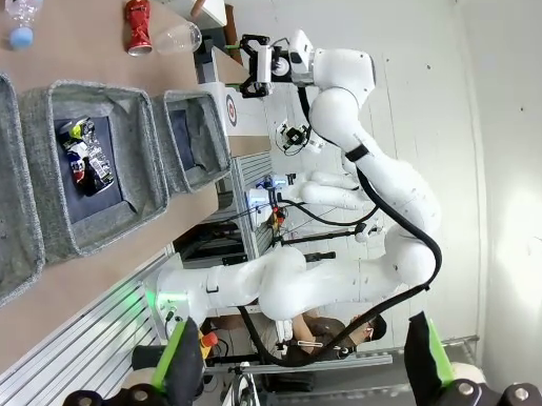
Q1. Find the depth of the spot at (378, 62).
A1. ~3.44 meters

Q2. How much more depth does the spot at (345, 382) have than the spot at (246, 287)?
A2. ~2.74 meters

Q3. I need to know which of the spot at (98, 263) and the spot at (251, 22) is farther from the camera.
A3. the spot at (251, 22)

Q4. Report the depth value at the spot at (221, 104).
A4. ~1.89 meters

Q5. Camera-to-spot at (114, 88) range?
A5. ~0.54 meters

Q6. How far apart, point to point, are the spot at (345, 382) and the spot at (98, 263)?
A6. ~3.75 meters

Q7. Find the distance between the spot at (378, 62) and the spot at (246, 287).
A7. ~3.16 meters

